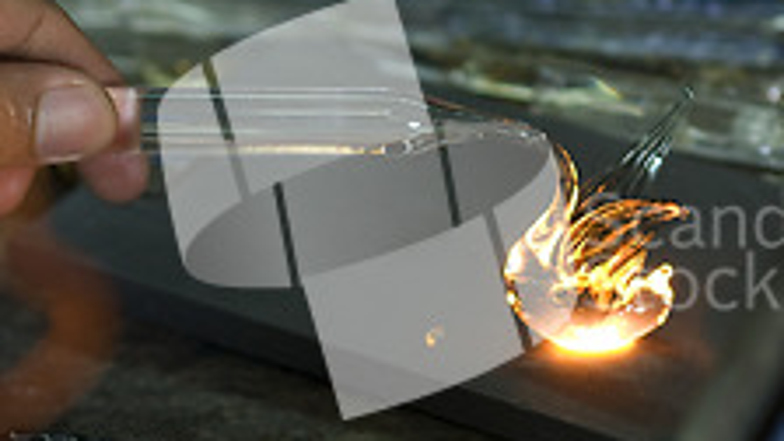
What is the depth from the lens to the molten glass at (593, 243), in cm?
92.7
